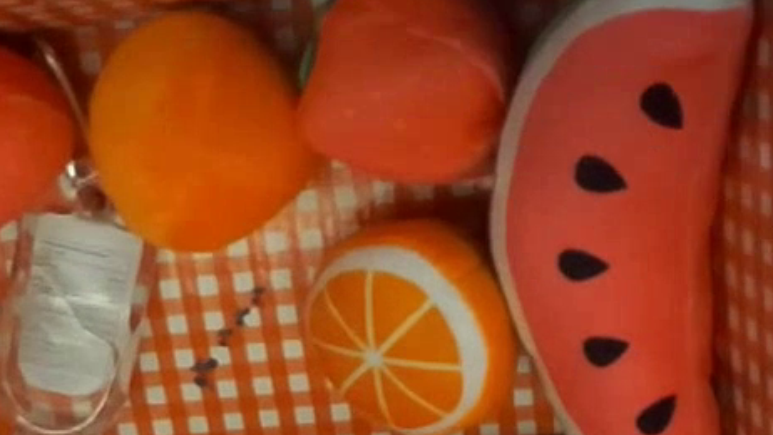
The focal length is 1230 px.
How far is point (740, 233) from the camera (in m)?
0.28
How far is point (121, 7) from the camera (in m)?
0.30
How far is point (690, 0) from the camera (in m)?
0.24
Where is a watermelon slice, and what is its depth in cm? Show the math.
Pixel: (616, 258)
Opposite edges: (491, 223), (714, 241)
Size in pixels = √((714 - 491)² + (241 - 223)²) = 224 px
Physical size ≈ 5.0 cm
Depth = focal length · physical size / size in pixels = 1230 · 5.0 / 224 = 27.5 cm
